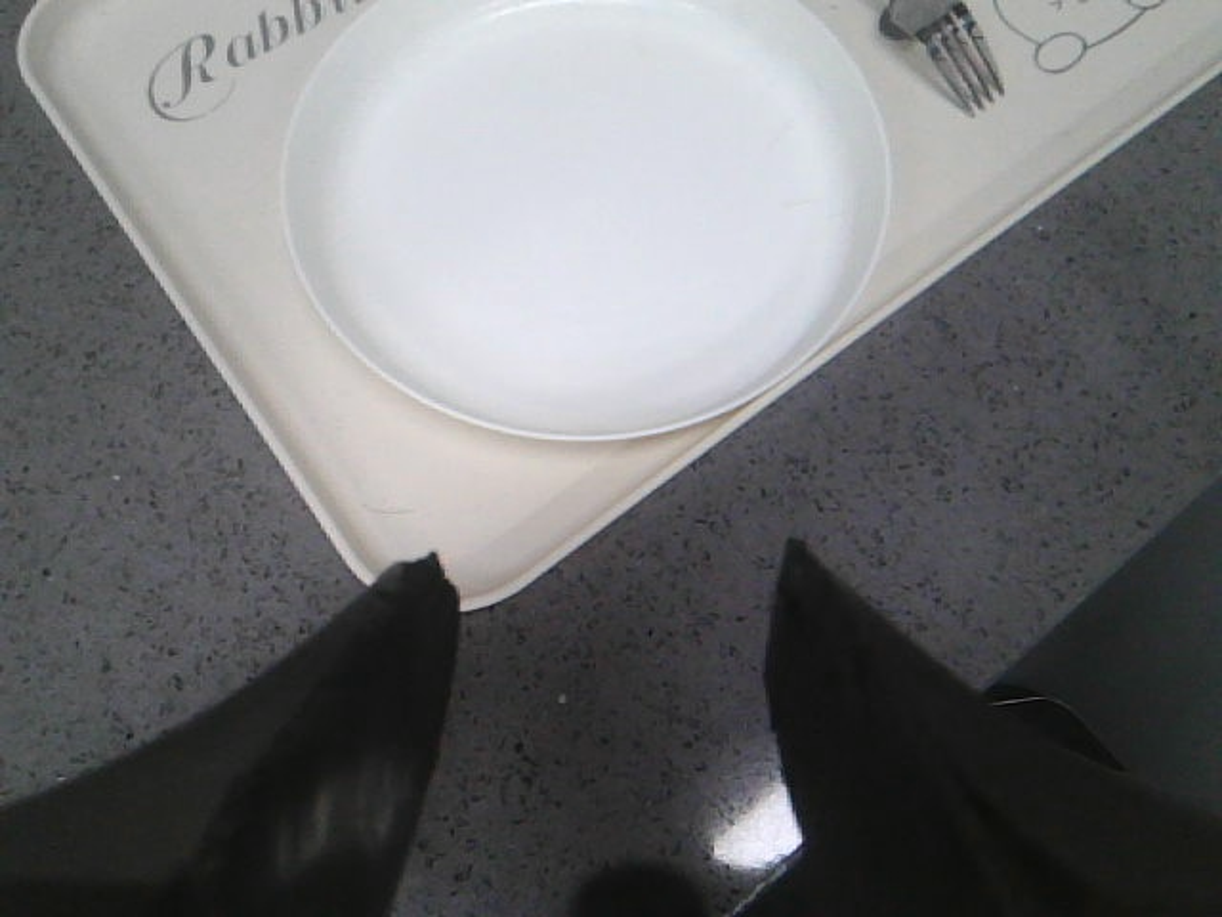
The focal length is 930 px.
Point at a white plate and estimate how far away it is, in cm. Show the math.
Pixel: (583, 218)
Edge pixels: (287, 219), (884, 219)
Span in the image = 884 - 287 = 597 px
Actual span ≈ 18.3 cm
Depth = focal length · actual span / span in the image = 930 · 18.3 / 597 = 28.5 cm
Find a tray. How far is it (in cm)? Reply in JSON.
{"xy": [167, 94], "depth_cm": 32.7}
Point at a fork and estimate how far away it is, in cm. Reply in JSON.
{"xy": [974, 65], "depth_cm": 32.1}
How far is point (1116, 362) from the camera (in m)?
0.290
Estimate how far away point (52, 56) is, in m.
0.328
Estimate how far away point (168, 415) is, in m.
0.282
